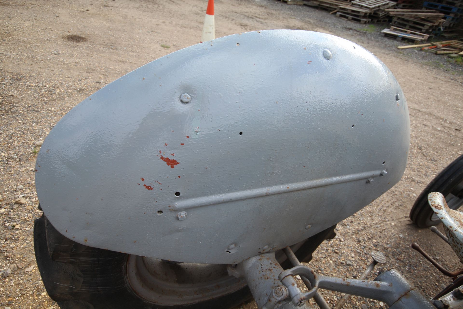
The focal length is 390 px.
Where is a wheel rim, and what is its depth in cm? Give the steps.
Pixel: (179, 281)
Edges: (127, 276), (245, 286)
Apparent size = sqrt((245 - 127)^2 + (286 - 276)^2) = 118 px
Real size: about 42.0 cm
Distance = focal length * real size / apparent size = 390 * 42.0 / 118 = 138.8 cm
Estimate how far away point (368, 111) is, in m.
1.221
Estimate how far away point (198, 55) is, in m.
1.130
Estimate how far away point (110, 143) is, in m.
1.090
